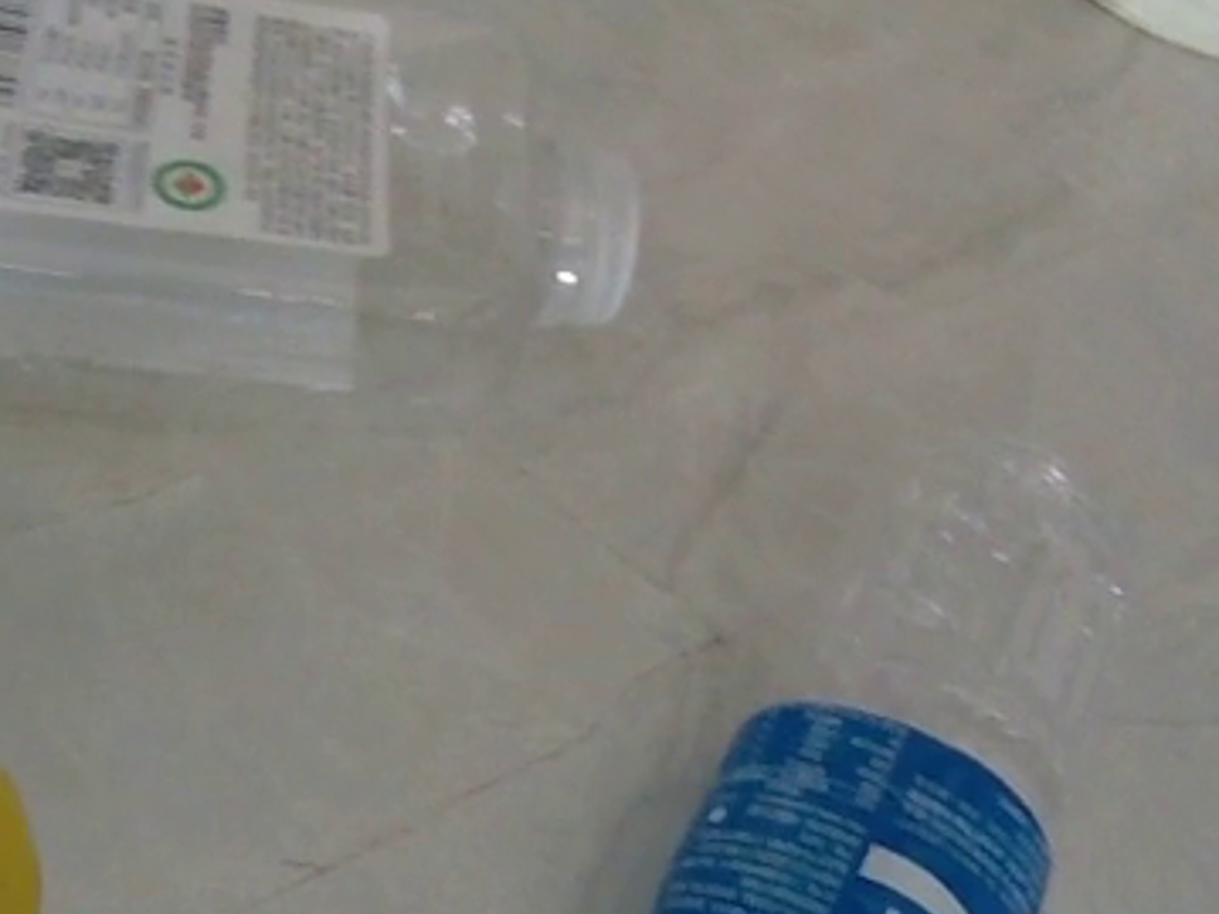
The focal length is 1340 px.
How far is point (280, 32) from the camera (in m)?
0.27
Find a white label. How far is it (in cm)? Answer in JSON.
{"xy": [76, 90], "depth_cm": 24.4}
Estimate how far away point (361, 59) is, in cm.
27.2
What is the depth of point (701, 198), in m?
0.36
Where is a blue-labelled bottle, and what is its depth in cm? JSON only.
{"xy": [853, 888], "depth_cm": 21.5}
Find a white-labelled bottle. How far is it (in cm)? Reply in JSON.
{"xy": [62, 174], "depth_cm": 23.3}
